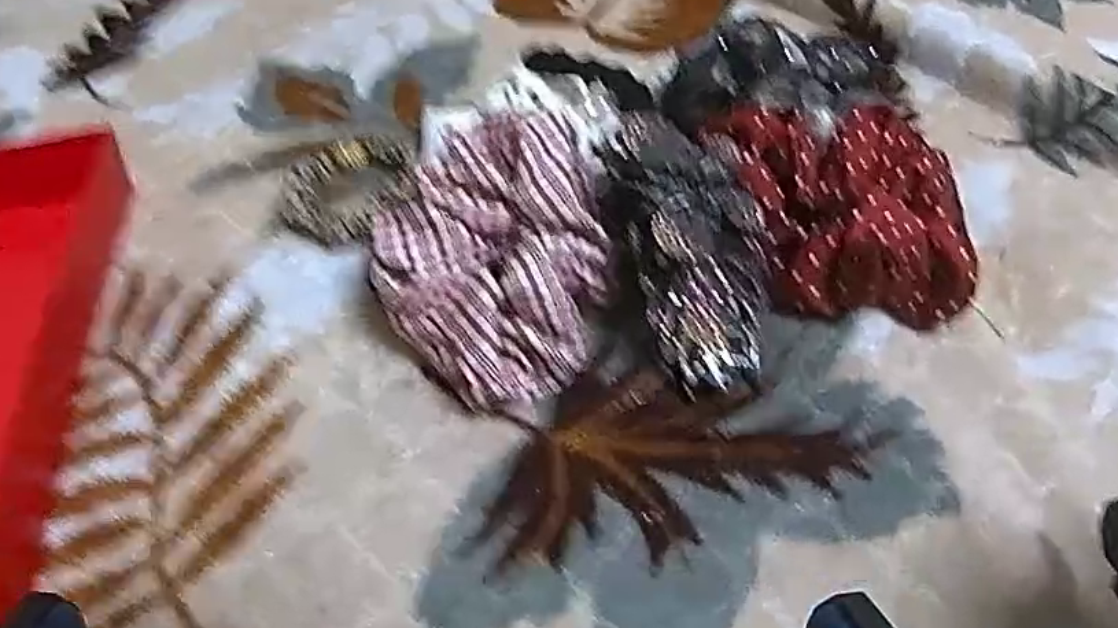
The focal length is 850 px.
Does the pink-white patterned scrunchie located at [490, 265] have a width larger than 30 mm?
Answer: yes
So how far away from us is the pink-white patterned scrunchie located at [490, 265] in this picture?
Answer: Depth: 248 mm.
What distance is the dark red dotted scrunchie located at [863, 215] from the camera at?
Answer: Around 238 mm.
